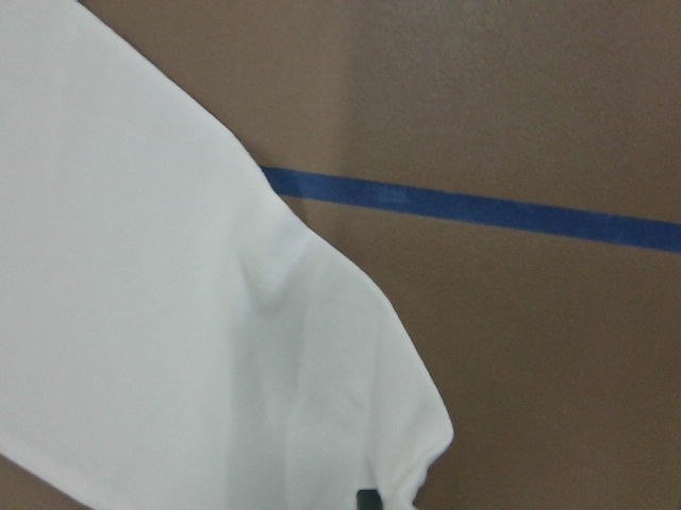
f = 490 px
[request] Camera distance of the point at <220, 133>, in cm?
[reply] 19.0cm
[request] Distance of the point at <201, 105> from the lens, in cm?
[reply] 19.1cm
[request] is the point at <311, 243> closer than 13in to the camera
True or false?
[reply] true
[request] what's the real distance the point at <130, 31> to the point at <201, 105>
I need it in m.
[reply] 0.043m
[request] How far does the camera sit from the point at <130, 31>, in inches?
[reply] 7.7in
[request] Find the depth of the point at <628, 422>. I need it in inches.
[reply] 6.8in
